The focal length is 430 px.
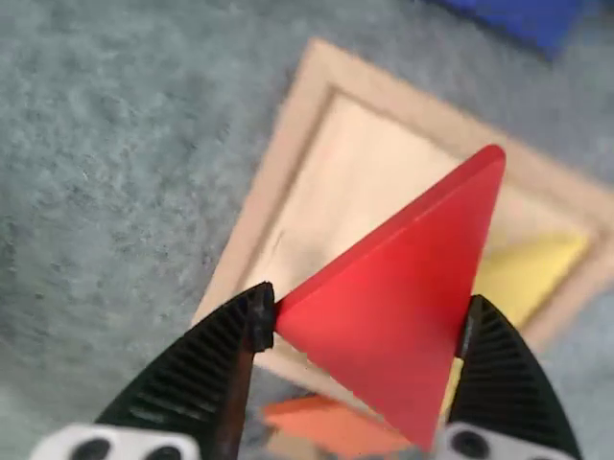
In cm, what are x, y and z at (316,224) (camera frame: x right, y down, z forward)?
(0.5, 0.0, 16.0)

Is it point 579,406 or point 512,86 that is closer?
point 512,86

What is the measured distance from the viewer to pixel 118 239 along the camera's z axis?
17.1 cm

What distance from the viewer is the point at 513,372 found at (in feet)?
0.298

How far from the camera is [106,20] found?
13.4cm

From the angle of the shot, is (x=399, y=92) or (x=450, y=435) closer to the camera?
(x=450, y=435)

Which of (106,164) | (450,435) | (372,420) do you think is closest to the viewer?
(450,435)

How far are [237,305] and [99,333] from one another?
0.115 meters

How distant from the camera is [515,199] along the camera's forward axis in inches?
5.81

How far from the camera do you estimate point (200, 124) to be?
0.484ft

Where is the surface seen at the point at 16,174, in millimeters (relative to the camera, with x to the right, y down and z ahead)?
(-103, -18, 158)

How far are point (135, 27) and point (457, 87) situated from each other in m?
0.103

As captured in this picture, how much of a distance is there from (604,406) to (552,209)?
0.400 feet

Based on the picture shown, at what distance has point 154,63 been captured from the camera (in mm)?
139

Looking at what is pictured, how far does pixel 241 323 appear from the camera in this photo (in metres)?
0.108

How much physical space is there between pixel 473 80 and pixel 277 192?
74 mm

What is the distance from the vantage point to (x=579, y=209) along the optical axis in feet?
0.483

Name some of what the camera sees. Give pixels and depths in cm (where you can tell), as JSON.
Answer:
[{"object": "red triangle", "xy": [398, 330]}, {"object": "square wooden tray", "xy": [289, 163], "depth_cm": 14.7}]
